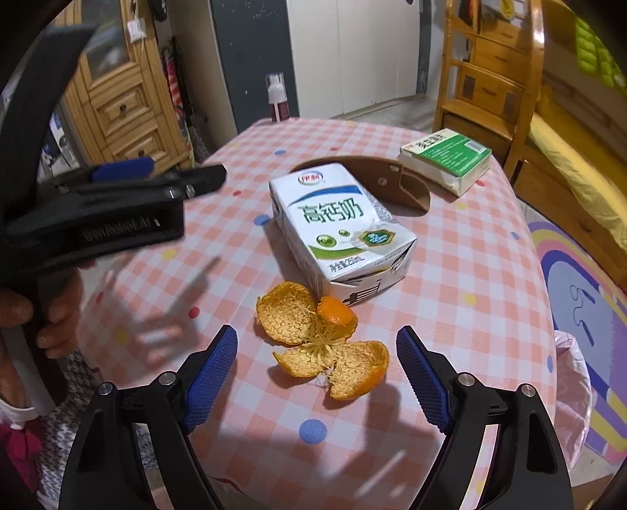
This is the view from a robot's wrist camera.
Depth of the orange peel at (323,339) from the viewer in meters?
0.129 meters.
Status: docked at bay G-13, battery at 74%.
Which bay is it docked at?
It is docked at bay G-13.
Out of the point at (388,401) and the point at (423,105), which is closer in?
The point at (388,401).
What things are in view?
An orange peel, a white carton, a green-and-white box, a brown curved object, a small bottle, a checkered tablecloth, wooden furniture, a colorful rug and a second hand-held gripper.
depth check: the milk carton at (339,230) vs the point at (367,131), which is farther
The point at (367,131).
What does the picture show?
A gripper is over a table with a pink checkered tablecloth, where an opened orange peel lies in front of a white carton, and another gripper is held at the left.
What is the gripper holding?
Nothing, its jaws are open.
What distance is there between the orange peel at (323,339) and the milk carton at (339,230) in meters?
0.066 meters.
